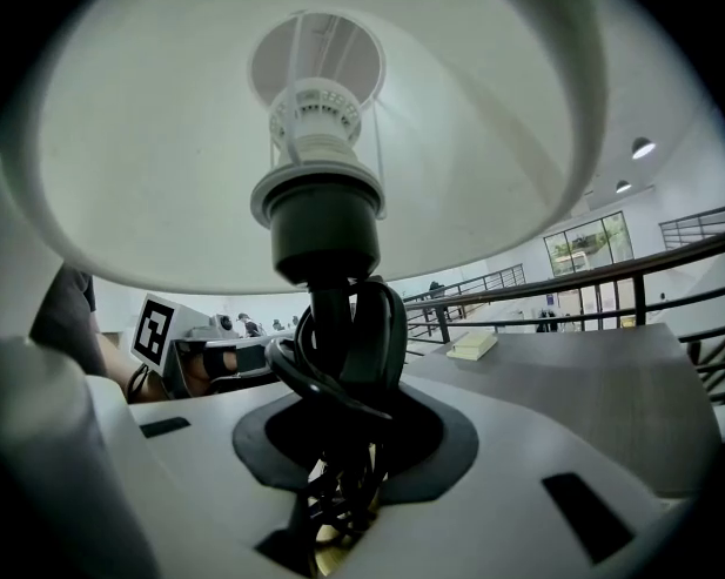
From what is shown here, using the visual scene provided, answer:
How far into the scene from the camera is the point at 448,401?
53.0 centimetres

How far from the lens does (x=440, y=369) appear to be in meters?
0.787

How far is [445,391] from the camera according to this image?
59.3cm

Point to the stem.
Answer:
(330, 300)

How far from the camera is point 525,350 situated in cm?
65.4

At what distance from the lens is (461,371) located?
70.5 cm

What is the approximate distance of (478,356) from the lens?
76.2cm

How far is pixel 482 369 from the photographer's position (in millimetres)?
660
